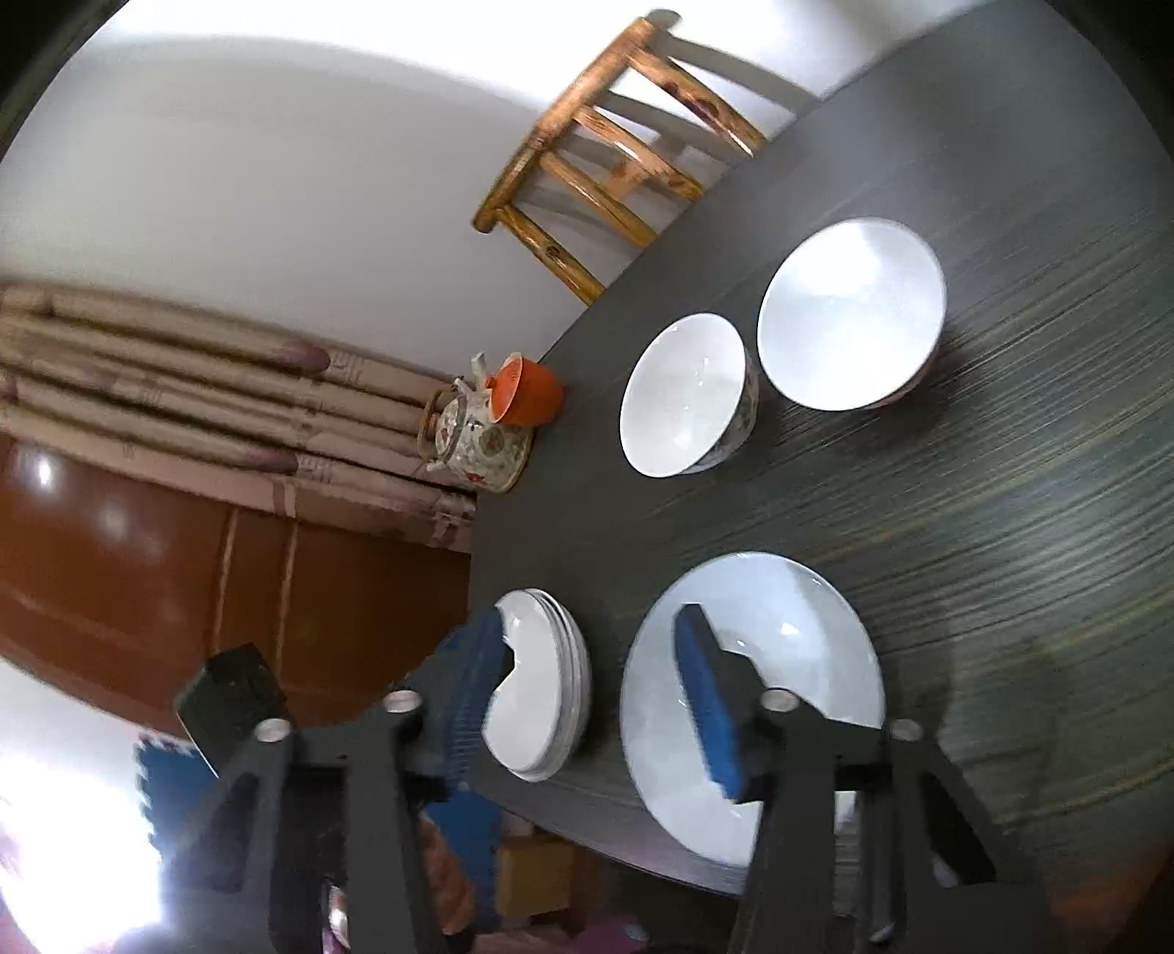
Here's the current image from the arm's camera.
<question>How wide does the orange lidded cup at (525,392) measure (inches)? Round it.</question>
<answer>4 inches</answer>
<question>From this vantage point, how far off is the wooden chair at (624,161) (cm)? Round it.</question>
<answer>46 centimetres</answer>
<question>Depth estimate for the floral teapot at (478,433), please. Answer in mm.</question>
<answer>547 millimetres</answer>
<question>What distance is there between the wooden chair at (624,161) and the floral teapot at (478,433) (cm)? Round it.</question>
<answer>40 centimetres</answer>
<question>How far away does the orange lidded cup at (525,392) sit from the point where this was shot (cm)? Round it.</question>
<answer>49 centimetres</answer>
